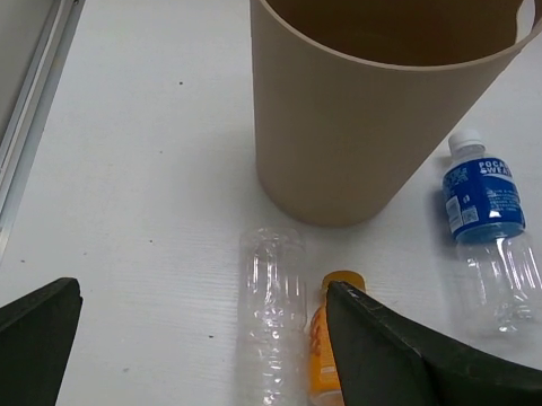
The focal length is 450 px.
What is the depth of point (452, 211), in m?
0.435
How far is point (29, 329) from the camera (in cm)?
11.2
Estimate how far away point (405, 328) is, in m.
0.099
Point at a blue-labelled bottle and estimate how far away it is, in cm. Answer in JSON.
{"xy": [504, 297], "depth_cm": 43.3}
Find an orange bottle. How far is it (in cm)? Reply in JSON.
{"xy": [326, 396], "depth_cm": 36.0}
